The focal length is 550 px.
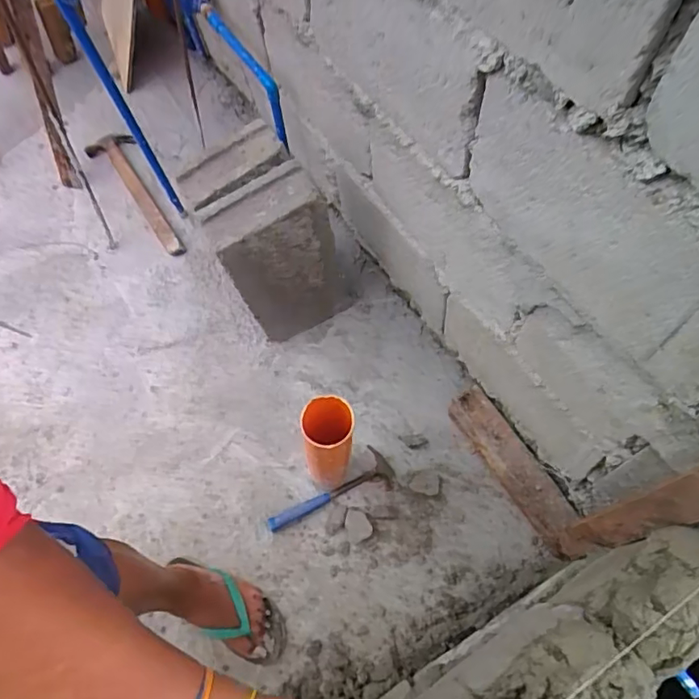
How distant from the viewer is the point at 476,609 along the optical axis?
102.4 centimetres

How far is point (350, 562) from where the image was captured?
3.507ft

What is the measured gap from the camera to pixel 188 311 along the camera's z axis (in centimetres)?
133.1

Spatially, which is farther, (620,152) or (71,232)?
(71,232)

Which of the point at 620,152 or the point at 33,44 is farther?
the point at 33,44

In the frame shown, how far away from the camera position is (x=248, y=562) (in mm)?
1079

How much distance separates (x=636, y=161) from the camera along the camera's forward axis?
1.673ft

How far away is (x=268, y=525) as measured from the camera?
109.7cm

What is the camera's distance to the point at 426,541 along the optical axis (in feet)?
3.56

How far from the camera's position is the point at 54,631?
0.921 ft

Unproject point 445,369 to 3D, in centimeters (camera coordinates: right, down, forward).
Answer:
(21.7, 4.5, 123.8)

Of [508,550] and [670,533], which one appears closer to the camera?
[670,533]

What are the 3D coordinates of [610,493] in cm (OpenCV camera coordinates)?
(43.0, 23.7, 90.6)

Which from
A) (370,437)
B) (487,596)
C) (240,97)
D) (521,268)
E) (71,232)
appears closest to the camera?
(521,268)

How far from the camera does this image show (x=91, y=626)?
0.979 feet

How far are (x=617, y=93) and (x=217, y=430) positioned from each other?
3.186 feet

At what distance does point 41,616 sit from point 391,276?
1.09 meters

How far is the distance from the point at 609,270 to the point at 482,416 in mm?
566

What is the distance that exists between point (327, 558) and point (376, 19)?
92.0 cm

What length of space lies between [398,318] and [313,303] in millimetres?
214

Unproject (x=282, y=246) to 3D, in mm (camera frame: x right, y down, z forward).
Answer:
(-120, -184, 982)

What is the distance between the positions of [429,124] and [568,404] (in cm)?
47.1

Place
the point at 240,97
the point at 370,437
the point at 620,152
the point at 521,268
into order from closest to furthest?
the point at 620,152
the point at 521,268
the point at 370,437
the point at 240,97
